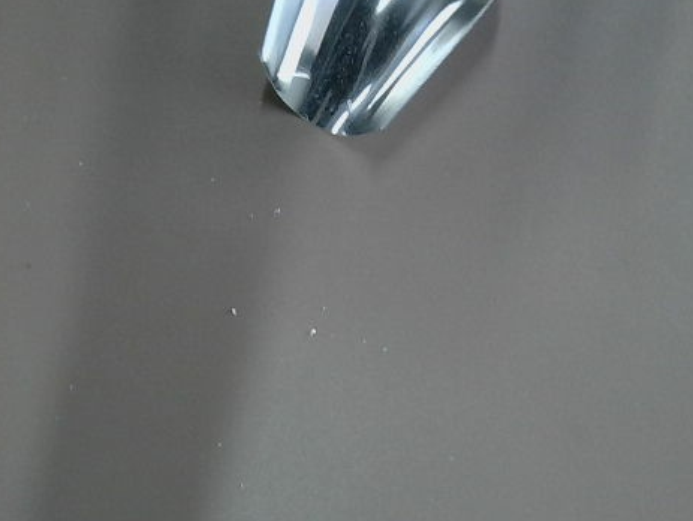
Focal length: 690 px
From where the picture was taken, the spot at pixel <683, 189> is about 13 in away.
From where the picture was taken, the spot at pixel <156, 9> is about 13 in away.
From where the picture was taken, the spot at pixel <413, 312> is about 13 in away.
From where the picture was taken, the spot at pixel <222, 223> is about 13 in away.
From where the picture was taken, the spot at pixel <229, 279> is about 13 in away.
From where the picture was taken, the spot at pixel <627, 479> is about 13 in away.
